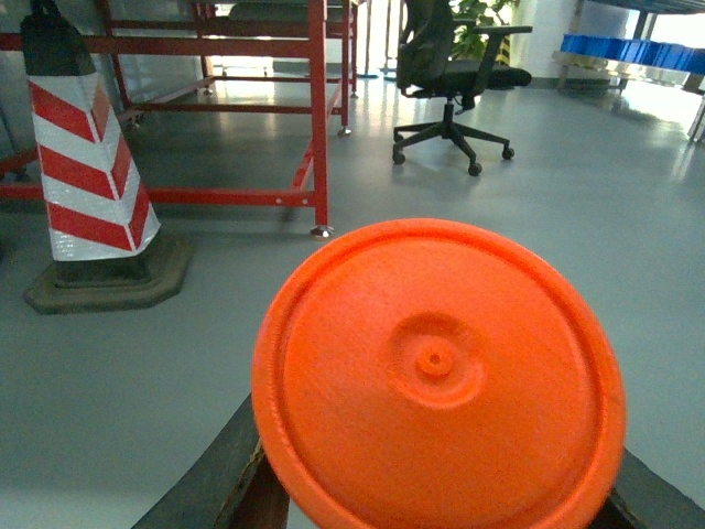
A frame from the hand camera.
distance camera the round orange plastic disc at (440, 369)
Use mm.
Maybe 63 mm.
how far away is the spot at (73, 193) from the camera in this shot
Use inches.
Maybe 41 in.
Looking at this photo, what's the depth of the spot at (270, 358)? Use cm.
6 cm or so.
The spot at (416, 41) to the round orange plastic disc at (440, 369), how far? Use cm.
Best guess: 211 cm.
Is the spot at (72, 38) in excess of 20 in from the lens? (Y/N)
Y.
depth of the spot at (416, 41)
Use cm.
190 cm or so.
